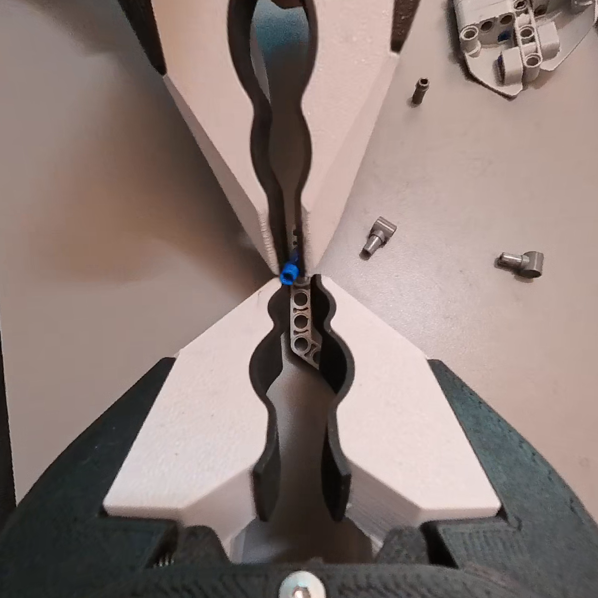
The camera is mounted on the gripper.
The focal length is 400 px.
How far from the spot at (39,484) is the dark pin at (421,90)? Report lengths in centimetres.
19.1 centimeters.

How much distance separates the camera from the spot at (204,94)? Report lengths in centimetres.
11.0 centimeters.

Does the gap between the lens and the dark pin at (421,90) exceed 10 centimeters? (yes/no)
Yes.

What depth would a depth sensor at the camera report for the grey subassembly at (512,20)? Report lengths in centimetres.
18.5 centimeters.

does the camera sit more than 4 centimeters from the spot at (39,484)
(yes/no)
Yes.

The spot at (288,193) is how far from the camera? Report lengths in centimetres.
17.0 centimeters.

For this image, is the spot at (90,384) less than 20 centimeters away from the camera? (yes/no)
Yes.

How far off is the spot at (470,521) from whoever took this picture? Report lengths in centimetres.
6.1 centimeters.

